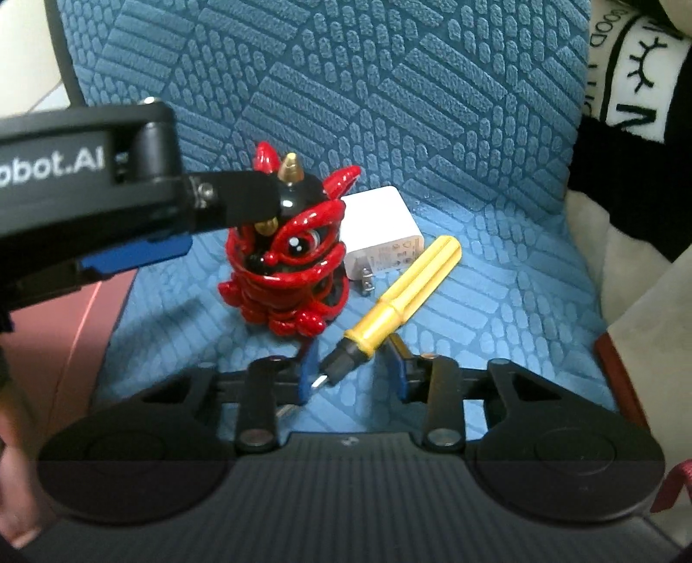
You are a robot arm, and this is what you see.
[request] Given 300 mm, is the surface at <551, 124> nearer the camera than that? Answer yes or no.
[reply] Yes
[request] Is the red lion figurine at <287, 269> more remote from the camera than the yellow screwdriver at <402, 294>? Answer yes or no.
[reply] No
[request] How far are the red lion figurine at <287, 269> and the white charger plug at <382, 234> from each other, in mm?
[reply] Approx. 75 mm
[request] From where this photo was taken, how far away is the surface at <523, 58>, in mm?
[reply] Approx. 152 mm
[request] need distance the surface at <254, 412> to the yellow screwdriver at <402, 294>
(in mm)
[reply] Approx. 131 mm
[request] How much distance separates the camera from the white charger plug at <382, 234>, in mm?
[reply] Approx. 199 mm
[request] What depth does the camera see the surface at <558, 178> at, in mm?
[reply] Approx. 205 mm
